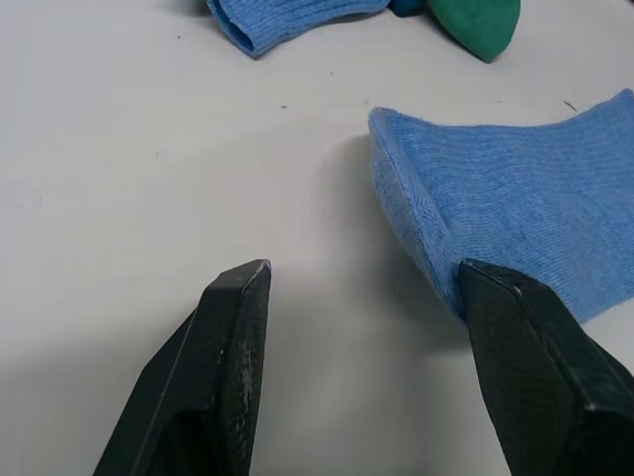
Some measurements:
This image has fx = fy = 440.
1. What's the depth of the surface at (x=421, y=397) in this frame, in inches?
About 4.2in.
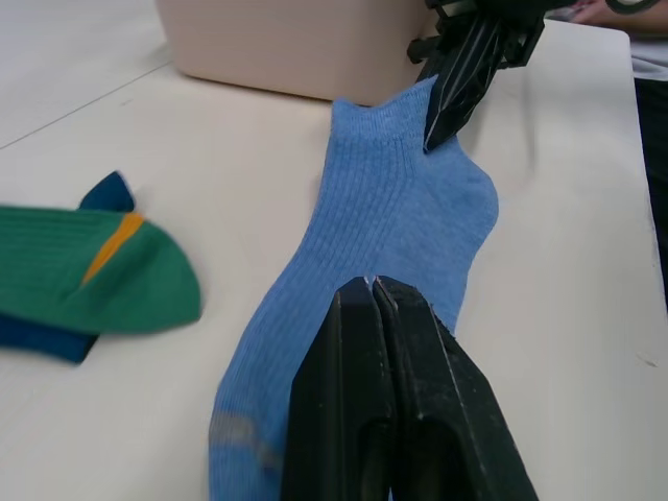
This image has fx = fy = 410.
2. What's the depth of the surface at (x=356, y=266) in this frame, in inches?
About 6.6in.
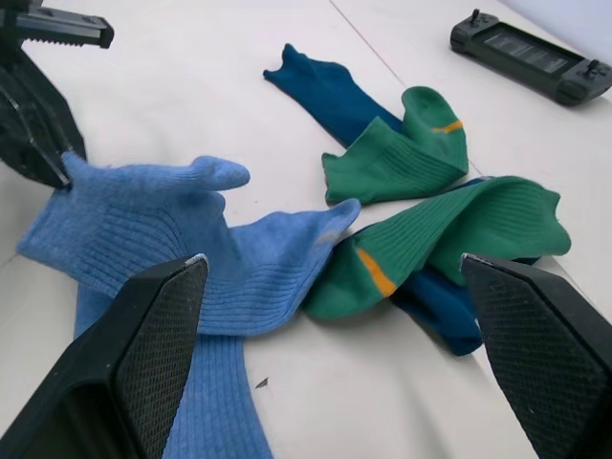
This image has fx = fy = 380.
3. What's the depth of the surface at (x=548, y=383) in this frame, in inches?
About 2.7in.
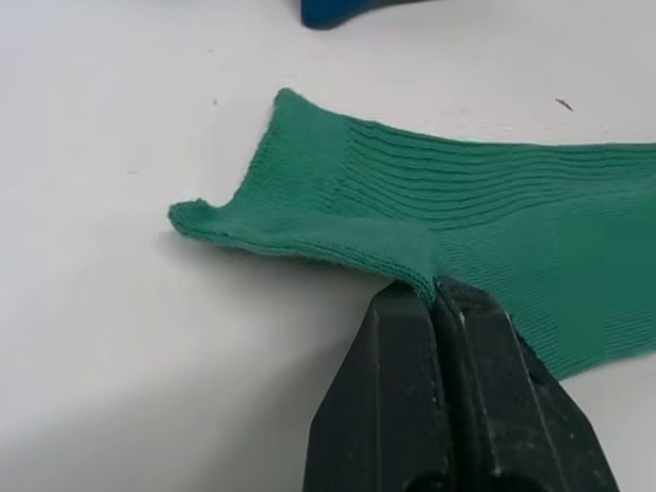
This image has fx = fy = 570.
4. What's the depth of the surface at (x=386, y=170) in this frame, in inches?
About 5.7in.
